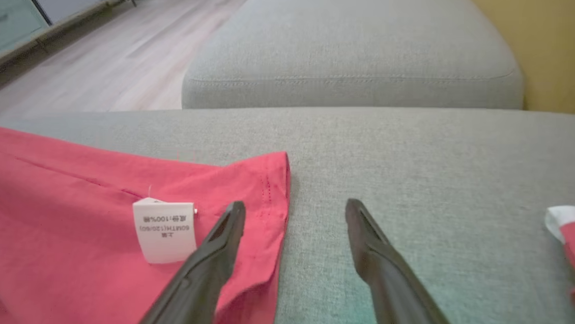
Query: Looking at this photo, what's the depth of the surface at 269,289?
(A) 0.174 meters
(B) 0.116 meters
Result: (B) 0.116 meters
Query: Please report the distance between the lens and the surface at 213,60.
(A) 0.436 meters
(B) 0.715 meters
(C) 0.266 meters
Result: (A) 0.436 meters
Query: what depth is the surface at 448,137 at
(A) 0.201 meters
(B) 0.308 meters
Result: (A) 0.201 meters
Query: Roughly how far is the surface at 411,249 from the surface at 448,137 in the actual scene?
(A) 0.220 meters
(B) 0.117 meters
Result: (B) 0.117 meters
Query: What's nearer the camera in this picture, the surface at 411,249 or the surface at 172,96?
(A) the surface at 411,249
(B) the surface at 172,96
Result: (A) the surface at 411,249
